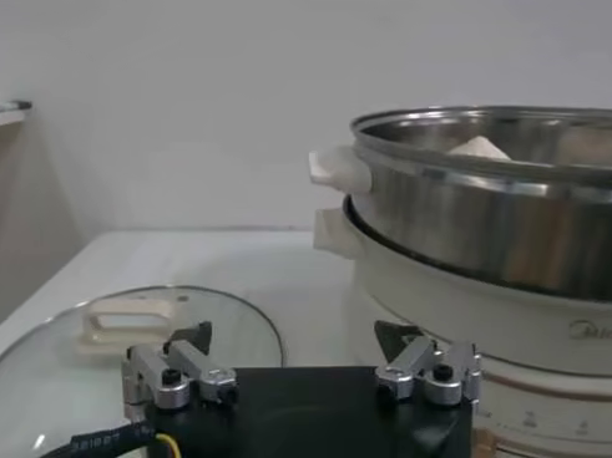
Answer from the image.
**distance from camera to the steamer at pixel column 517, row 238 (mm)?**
239 millimeters

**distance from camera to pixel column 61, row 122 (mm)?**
633 millimeters

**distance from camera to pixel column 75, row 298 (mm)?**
499 millimeters

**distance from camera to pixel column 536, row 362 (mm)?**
269 millimeters

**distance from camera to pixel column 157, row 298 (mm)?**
493 millimeters

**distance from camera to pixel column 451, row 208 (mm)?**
255 millimeters

